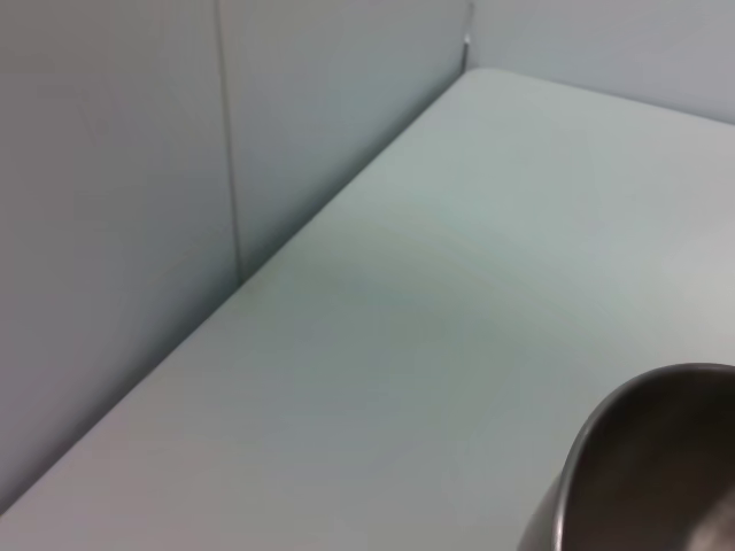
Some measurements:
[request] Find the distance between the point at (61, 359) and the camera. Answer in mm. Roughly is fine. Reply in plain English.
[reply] About 360mm.
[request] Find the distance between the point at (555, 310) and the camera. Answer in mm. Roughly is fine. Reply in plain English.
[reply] About 461mm.
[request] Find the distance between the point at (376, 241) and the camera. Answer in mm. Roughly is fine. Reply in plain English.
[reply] About 510mm.
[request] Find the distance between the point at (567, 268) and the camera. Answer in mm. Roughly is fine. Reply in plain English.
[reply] About 495mm.
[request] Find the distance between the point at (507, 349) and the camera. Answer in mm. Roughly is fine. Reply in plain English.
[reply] About 434mm.
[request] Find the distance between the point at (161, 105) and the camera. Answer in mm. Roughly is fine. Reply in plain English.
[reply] About 359mm.
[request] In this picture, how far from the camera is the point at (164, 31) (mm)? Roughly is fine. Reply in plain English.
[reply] 342mm or so.
